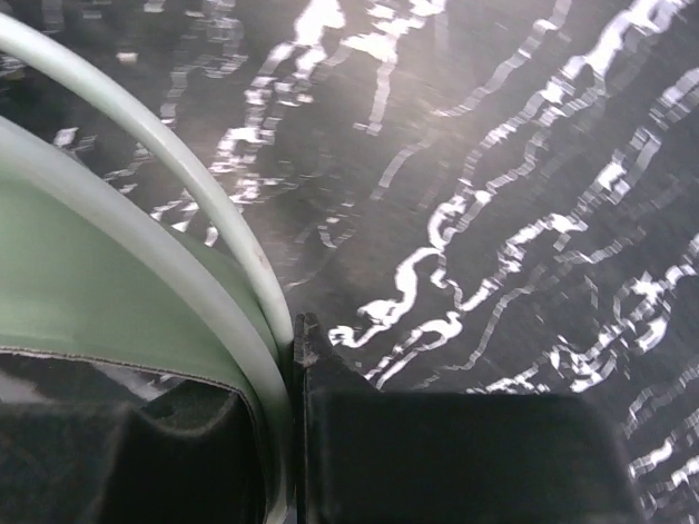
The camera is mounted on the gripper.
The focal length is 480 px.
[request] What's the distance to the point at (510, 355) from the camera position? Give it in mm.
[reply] The depth is 352 millimeters.
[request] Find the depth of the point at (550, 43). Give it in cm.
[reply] 27.8 centimeters.
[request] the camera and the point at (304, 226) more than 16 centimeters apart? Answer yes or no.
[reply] yes
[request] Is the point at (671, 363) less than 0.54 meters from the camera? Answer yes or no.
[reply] yes
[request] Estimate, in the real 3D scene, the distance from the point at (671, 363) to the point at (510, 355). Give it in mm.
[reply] Looks like 123 millimeters.
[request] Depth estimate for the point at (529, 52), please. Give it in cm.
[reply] Approximately 27.8 centimeters.
